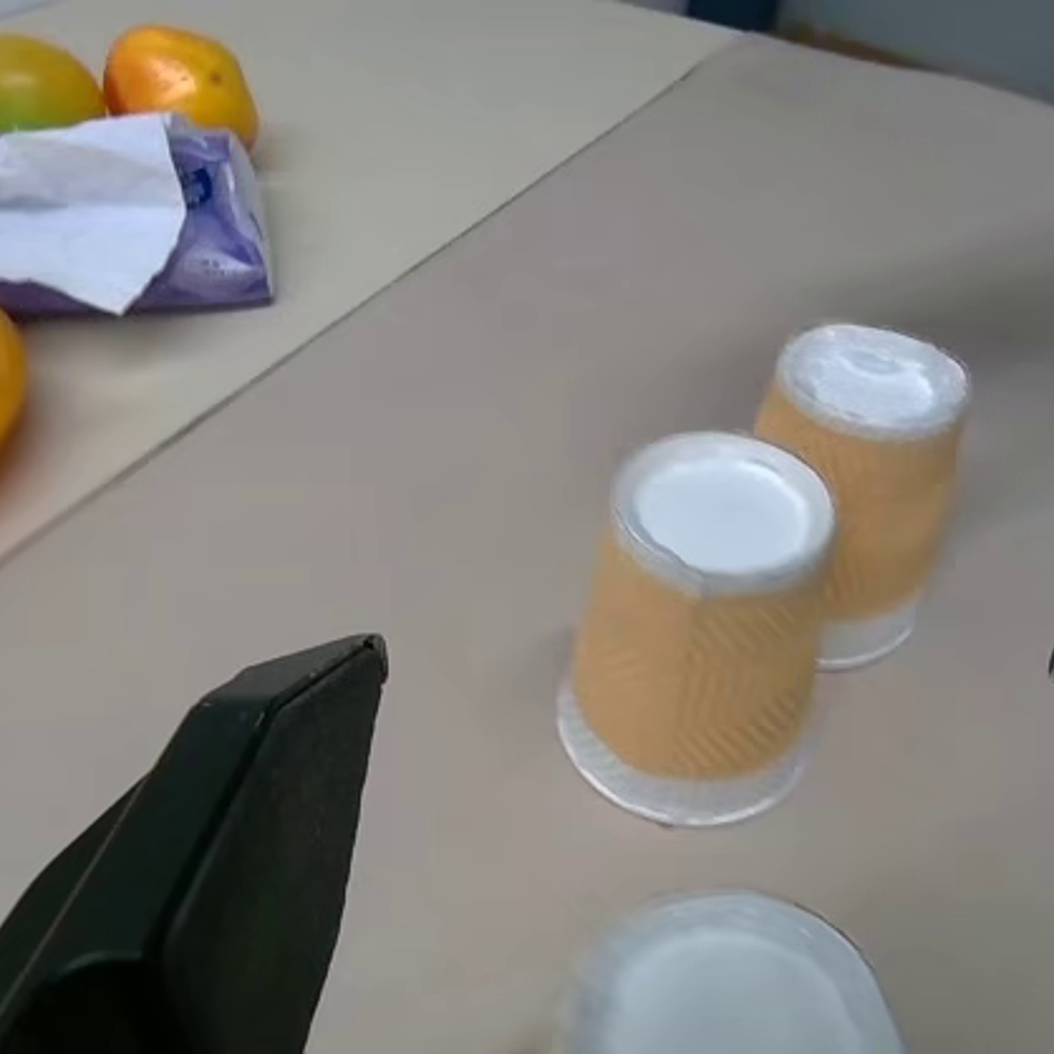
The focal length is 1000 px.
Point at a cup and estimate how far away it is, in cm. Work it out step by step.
Location: (687, 694)
Endpoints: (671, 824), (717, 433)
Apparent size = √((717 − 671)² + (824 − 433)²) = 394 px
Real size ≈ 10.1 cm
Distance = focal length × real size ÷ apparent size = 1000 × 10.1 ÷ 394 = 25.6 cm
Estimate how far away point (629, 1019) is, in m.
0.147
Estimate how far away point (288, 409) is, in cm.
37.1
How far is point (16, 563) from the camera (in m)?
0.308
